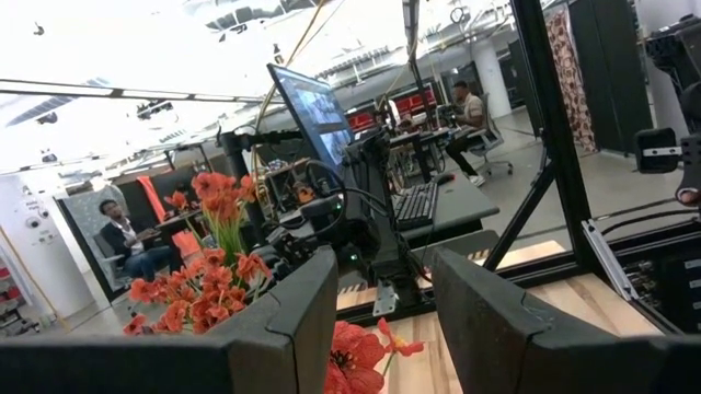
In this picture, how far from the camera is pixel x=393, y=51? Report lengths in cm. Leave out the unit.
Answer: 487.5
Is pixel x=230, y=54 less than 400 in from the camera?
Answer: yes
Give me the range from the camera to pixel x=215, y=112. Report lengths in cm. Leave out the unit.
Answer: 472.4
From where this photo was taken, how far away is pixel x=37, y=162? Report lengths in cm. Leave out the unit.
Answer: 445.6
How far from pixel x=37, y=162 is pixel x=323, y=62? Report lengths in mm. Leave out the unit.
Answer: 3885
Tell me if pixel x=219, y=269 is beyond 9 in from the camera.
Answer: yes
